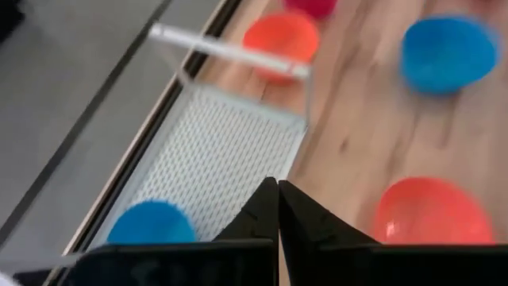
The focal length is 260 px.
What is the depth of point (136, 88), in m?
1.588
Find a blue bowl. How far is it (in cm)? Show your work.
Position in the image: (151, 224)
Edges: (116, 222), (190, 222)
Apparent size = 190 - 116 = 74 px
Real size ≈ 10.5 cm
Distance from the camera = focal length * real size / apparent size = 260 * 10.5 / 74 = 36.9 cm
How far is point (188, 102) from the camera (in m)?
0.434
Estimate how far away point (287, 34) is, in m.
0.440
